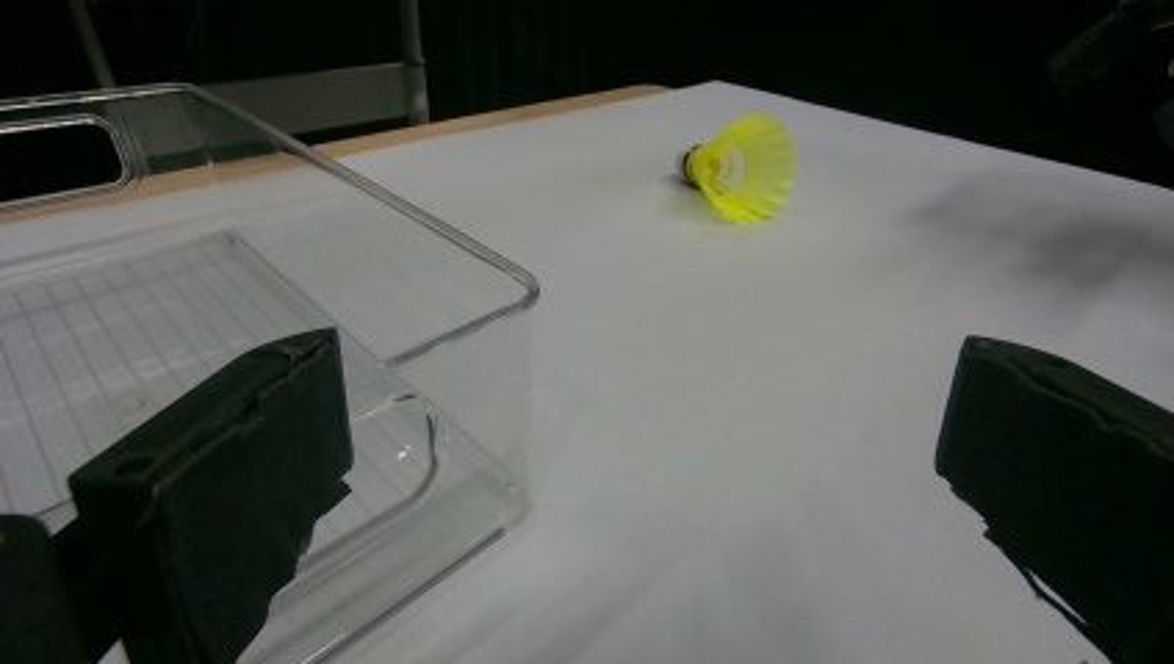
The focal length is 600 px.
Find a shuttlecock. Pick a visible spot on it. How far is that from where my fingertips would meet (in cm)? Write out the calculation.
Where the fingertips would meet: at (638, 372), depth ≈ 11.4 cm
Shuttlecock: at (743, 167), depth ≈ 38.3 cm
Ahead = object depth - fingertip depth = 38.3 - 11.4 = 26.9 cm
Right of the fingertips ≈ 9.0 cm
Down from the fingertips ≈ -11.3 cm
Distance = sqrt(ahead^2 + right^2 + down^2) = sqrt(26.9^2 + 9.0^2 + (-11.3)^2) = 30.5 cm
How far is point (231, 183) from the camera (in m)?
0.295
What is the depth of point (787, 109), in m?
0.594
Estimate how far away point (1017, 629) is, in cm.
16.3
